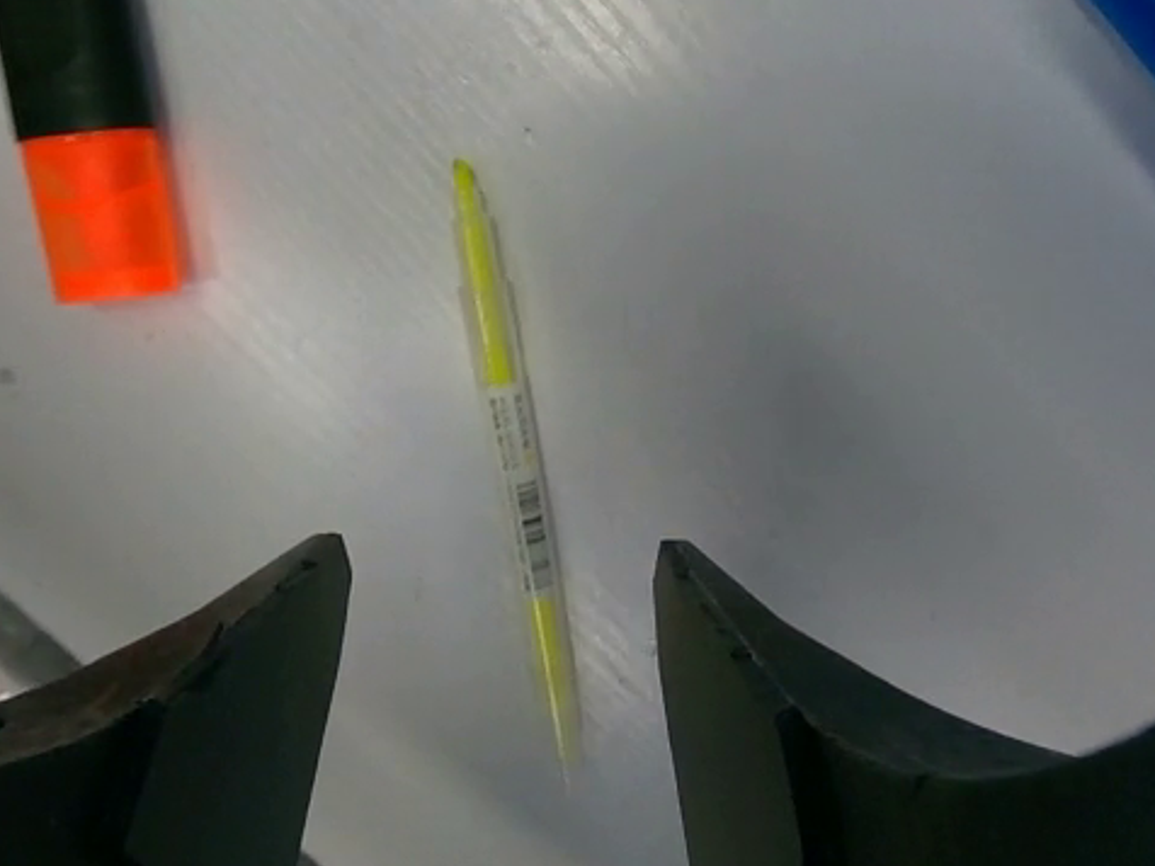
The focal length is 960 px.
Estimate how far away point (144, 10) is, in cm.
18.4
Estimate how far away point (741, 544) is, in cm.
20.7
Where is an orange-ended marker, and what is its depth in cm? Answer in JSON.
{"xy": [93, 154], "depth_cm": 18.0}
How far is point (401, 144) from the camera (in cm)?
18.8
